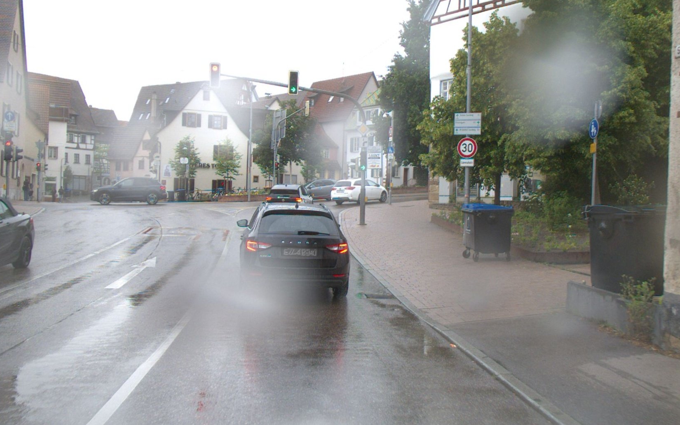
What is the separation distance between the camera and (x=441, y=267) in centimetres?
1499

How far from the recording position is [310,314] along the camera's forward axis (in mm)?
9556

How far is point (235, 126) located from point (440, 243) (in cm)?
4942

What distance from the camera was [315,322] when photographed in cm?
957

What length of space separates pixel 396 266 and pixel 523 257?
329 centimetres

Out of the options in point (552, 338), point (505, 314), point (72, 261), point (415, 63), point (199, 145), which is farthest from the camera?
point (199, 145)

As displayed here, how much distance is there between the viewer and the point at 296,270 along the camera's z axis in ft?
32.0

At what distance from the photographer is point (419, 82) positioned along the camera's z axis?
57.5m

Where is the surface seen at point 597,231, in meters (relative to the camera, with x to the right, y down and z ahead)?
(3.48, 0.24, 8.92)

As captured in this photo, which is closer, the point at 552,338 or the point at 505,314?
the point at 552,338

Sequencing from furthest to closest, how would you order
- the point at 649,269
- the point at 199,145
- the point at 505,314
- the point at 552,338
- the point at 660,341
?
the point at 199,145 → the point at 505,314 → the point at 649,269 → the point at 552,338 → the point at 660,341

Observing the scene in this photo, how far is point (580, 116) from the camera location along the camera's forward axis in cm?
1542

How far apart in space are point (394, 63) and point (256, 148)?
14731 mm

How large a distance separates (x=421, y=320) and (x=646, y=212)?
3.11 meters

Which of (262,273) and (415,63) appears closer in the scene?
(262,273)

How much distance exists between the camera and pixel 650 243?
8.19m

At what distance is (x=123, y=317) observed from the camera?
29.1ft

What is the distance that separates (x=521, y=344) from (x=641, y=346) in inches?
47.3

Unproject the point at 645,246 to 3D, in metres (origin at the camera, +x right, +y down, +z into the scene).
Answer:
(3.79, 0.40, 8.21)

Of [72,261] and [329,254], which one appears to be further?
[72,261]

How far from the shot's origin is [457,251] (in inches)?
703

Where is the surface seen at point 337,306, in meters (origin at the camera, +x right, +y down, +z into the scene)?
(-0.04, 1.33, 9.88)

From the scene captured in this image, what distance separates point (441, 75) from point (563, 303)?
1162 inches
